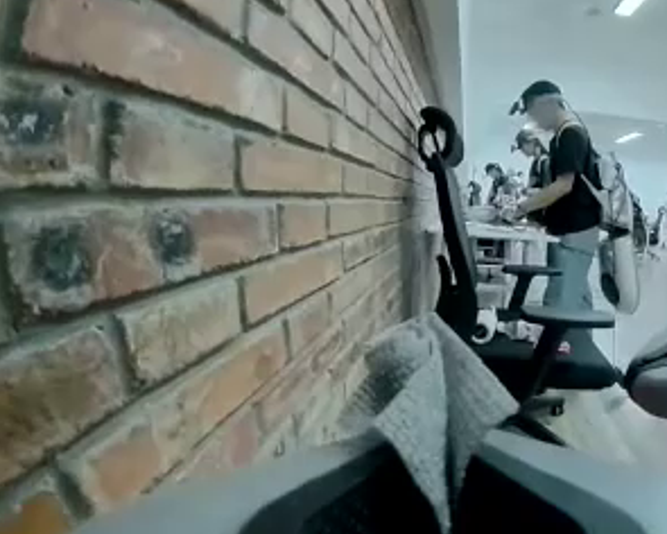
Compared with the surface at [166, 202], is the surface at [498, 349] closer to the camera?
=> nope
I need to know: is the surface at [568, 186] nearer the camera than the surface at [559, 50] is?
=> yep
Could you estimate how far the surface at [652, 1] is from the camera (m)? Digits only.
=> 1.93
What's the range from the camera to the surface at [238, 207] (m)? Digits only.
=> 0.29
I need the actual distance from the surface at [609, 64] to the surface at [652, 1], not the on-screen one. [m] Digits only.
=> 0.85
